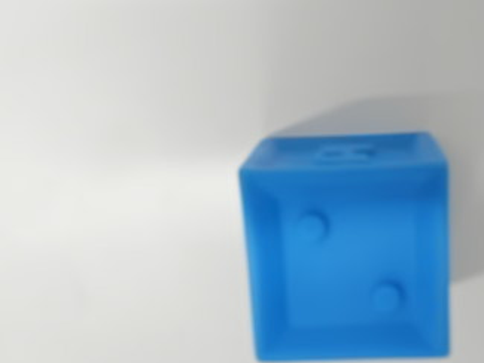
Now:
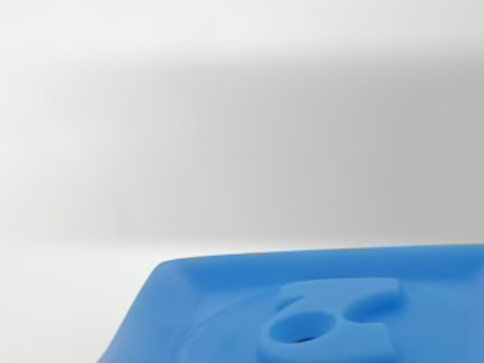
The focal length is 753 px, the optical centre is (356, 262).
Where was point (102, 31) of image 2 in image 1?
[42, 147]
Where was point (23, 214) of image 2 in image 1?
[2, 292]
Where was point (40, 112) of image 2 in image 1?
[4, 213]
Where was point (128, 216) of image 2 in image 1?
[83, 283]
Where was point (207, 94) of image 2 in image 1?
[129, 184]
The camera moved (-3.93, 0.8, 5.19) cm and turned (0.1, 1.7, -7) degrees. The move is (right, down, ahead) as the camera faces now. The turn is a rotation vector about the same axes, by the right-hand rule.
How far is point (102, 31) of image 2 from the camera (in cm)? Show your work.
In image 1: (42, 147)
Lens distortion: small
Without the rotation = (42, 147) rotated by (-0.1, -1.7, 7) degrees = (32, 108)
Disparity in y = 108 − 31 = 77 px
Pixels from centre = 108 − 262 = -154 px
Depth = (focal length × move down − pixels from centre × move ahead) ÷ disparity = (753 × 0.8 − (-154) × 5.19) ÷ 77 = (602.4 − (-799.26)) ÷ 77 = 1401.66 ÷ 77 = 18.2 cm
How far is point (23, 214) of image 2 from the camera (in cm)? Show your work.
In image 1: (2, 292)
Lens distortion: small
Without the rotation = (2, 292) rotated by (-0.1, -1.7, 7) degrees = (-27, 248)
Disparity in x = -27 − 23 = -50 px
Pixels from centre = -27 − 356 = -383 px
Depth = (focal length × move right − pixels from centre × move ahead) ÷ disparity = (753 × (-3.93) − (-383) × 5.19) ÷ (-50) = (-2959.29 − (-1987.77)) ÷ (-50) = -971.52 ÷ (-50) = 19.4 cm
